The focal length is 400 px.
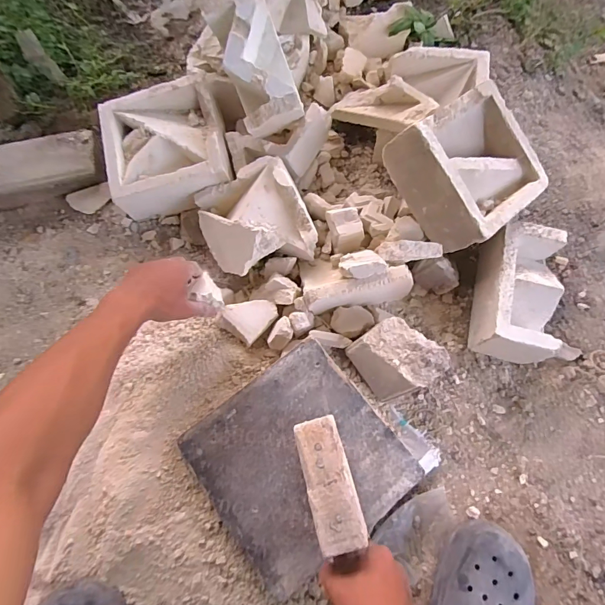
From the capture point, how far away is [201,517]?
535 millimetres

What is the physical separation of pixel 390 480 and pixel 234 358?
0.28 meters

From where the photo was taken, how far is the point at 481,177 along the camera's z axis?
0.61 m

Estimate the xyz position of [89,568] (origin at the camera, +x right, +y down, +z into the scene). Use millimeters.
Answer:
(-264, 329, 500)

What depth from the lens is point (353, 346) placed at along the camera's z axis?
24.52 inches

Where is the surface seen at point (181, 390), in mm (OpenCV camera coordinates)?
(-174, 127, 581)

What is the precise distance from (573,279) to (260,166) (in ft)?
1.87

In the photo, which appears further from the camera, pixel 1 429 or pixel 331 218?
pixel 331 218

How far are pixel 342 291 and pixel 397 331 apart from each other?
10.2cm

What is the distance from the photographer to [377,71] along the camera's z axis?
81.5cm

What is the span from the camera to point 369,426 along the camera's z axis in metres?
0.56

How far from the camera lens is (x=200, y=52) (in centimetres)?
74.0

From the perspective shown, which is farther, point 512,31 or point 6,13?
point 512,31

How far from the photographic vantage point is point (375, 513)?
0.52 m

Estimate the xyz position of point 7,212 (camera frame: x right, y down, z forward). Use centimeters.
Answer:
(-55.5, -16.9, 76.0)

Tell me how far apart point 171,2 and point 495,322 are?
1.02 metres

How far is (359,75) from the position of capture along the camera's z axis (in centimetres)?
80.5

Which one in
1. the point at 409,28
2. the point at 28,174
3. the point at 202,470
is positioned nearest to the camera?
the point at 202,470

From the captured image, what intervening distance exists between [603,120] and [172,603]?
1243 millimetres

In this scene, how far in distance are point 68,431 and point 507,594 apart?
0.53 m

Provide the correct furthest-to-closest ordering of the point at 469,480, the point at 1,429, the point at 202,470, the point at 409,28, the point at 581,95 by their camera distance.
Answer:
the point at 581,95
the point at 409,28
the point at 469,480
the point at 202,470
the point at 1,429

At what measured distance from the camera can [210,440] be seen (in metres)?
0.55

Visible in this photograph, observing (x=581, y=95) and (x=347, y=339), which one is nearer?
(x=347, y=339)
